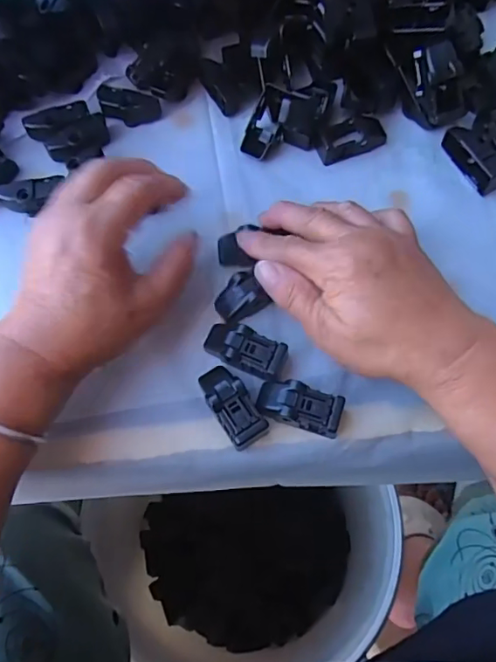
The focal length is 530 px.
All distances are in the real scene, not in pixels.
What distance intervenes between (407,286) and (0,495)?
0.772ft

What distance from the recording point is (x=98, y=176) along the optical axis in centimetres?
28.6

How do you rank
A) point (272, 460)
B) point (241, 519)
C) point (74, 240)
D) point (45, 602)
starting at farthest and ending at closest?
point (241, 519), point (45, 602), point (272, 460), point (74, 240)

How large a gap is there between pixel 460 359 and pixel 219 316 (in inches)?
5.70

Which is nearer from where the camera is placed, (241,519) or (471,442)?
(471,442)

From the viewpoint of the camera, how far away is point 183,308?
339 millimetres

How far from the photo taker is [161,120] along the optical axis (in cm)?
39.2

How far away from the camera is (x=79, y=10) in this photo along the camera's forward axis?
1.251 ft

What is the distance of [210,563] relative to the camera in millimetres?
626

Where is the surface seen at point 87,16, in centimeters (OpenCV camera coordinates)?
(-11.7, -23.0, 38.5)

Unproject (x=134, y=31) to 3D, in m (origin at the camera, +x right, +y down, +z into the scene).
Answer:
(-0.086, -0.226, 0.398)

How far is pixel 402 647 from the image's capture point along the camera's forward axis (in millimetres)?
404

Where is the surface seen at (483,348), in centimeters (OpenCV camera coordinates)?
(12.0, 0.9, 26.8)

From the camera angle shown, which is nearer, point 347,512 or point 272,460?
point 272,460

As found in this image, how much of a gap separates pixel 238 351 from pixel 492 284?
0.556 ft

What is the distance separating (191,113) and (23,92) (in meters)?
0.123

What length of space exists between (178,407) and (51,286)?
10.2 centimetres

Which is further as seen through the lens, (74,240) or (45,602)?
(45,602)

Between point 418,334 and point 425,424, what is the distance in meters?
0.068

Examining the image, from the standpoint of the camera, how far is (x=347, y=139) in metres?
0.365

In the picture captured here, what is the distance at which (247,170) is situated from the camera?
37.7cm

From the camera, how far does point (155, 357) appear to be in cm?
32.6

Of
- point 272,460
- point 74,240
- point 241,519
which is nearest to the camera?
point 74,240
